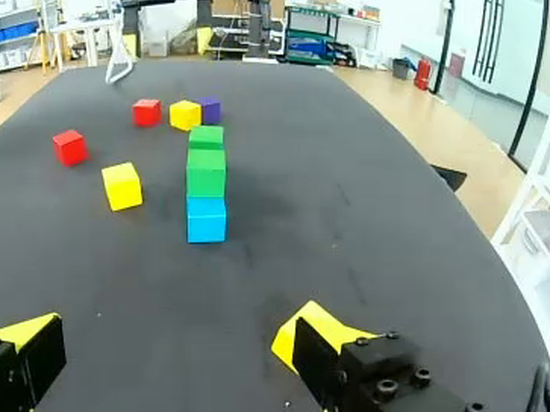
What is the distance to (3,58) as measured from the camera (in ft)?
9.781

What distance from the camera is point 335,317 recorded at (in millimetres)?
222

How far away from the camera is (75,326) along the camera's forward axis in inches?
6.80

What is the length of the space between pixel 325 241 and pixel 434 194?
19.6 cm

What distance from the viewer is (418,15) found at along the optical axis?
13.736 feet

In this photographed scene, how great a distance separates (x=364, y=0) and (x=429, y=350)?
5.294 m

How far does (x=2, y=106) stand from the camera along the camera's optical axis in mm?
2191

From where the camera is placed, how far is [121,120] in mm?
414

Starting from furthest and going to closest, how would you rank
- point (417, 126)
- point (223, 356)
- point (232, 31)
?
point (232, 31) > point (417, 126) > point (223, 356)

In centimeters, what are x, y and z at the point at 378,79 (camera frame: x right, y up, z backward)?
(151.0, 169.7, -404.3)

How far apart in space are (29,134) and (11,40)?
4.472m

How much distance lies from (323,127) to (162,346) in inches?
15.20

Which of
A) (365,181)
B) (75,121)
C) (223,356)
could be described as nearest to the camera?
(223,356)

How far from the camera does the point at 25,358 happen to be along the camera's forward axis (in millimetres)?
61

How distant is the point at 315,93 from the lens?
23.83 inches

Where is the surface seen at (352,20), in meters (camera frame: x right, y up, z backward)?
(1.350, 2.758, -4.215)

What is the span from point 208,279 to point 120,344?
0.081m

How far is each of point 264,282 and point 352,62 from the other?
490.8 cm

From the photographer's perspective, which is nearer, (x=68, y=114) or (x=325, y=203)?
(x=325, y=203)

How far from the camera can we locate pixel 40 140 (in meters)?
0.350

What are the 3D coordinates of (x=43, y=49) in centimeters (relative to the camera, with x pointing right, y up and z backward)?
(-281.2, 209.0, -293.1)

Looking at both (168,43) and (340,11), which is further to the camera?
(340,11)
